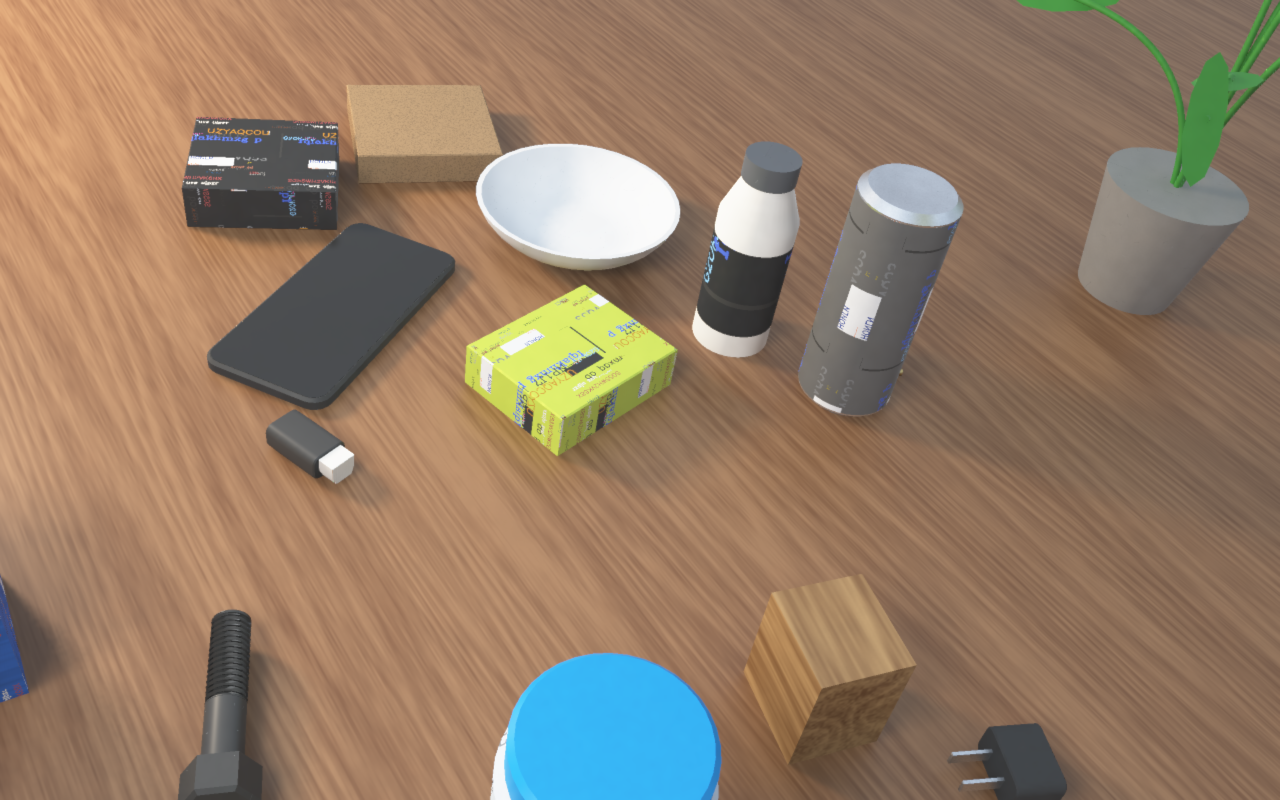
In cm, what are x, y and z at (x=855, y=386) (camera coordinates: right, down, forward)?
(11.6, -0.7, 61.8)

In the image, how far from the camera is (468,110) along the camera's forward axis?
2.560ft

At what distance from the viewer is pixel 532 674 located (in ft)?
1.599

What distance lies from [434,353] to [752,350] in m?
0.180

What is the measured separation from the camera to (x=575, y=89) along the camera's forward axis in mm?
867

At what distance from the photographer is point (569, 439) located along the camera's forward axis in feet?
1.909

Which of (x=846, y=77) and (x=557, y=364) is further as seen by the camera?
(x=846, y=77)

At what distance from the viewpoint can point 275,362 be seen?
23.31 inches

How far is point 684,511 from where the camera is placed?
568mm

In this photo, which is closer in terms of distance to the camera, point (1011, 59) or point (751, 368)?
point (751, 368)

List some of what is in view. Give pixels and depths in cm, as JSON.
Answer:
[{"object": "phone", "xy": [332, 316], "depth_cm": 62.5}, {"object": "bottle", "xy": [749, 253], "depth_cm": 61.3}]

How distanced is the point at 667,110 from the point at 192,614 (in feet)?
1.740

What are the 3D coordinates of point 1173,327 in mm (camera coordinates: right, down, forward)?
(347, -47, 748)

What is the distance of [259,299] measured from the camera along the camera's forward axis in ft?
2.097

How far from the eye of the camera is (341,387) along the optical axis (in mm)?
590

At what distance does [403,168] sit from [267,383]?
0.692 feet

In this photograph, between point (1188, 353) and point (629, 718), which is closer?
point (629, 718)

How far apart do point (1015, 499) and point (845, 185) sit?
0.300 m
